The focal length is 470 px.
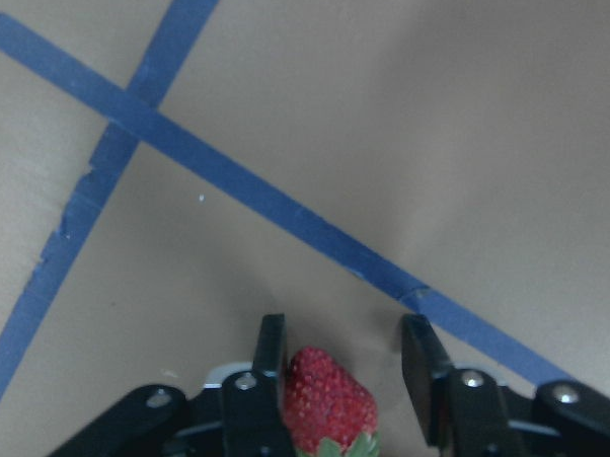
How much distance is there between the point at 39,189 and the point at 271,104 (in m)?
0.074

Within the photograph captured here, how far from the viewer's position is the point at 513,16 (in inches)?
4.65

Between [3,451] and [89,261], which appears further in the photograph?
[3,451]

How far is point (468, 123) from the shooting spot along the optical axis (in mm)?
128

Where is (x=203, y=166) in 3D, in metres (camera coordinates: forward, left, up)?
(0.137, 0.029, 0.018)

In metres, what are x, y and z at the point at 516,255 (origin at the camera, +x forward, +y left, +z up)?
(0.141, -0.063, -0.008)

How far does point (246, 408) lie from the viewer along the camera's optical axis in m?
0.100

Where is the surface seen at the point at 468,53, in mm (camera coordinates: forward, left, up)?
(122, -42, 45)

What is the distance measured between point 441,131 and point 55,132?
0.108 metres

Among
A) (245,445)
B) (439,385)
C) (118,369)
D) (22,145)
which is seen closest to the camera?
(245,445)

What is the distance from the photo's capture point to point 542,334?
0.150 m

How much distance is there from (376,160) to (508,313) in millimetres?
65

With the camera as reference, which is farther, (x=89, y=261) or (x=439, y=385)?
(x=89, y=261)

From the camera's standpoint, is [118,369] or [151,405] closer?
[151,405]

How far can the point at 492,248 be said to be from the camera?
0.461 ft

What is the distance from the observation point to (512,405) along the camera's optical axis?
111 mm

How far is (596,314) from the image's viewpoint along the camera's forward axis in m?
0.147

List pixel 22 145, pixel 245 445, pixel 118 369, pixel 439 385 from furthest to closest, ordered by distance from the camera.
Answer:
pixel 118 369
pixel 22 145
pixel 439 385
pixel 245 445

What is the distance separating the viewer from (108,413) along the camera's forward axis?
101 mm

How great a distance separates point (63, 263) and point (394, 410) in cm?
12.0

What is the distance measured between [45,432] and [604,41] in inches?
8.64

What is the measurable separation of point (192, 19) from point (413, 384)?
0.387ft

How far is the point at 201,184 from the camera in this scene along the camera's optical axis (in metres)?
0.138
